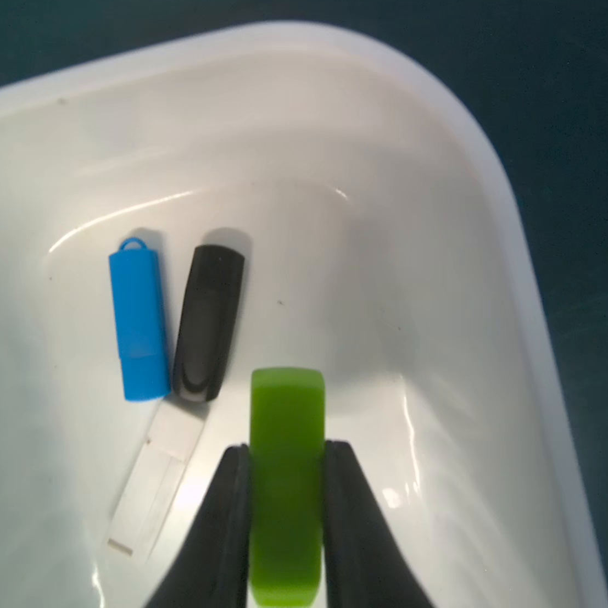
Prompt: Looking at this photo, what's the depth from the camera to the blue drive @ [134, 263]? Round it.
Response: Approximately 14 cm.

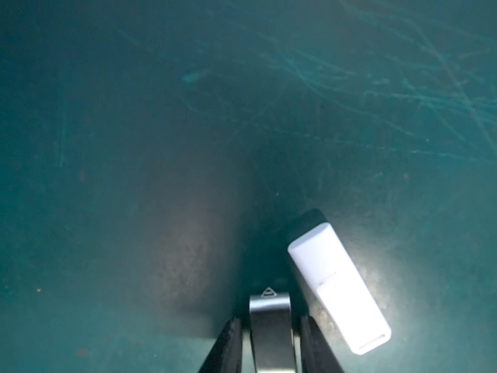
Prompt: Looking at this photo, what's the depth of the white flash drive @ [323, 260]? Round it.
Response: Approximately 8 cm.

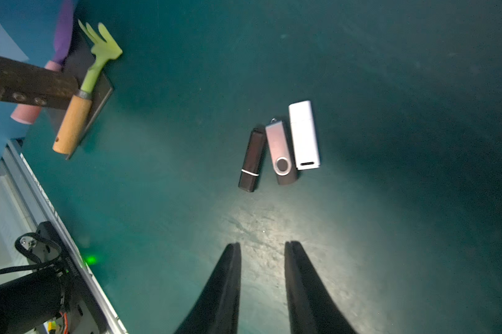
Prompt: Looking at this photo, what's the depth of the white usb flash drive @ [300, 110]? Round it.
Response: Approximately 19 cm.

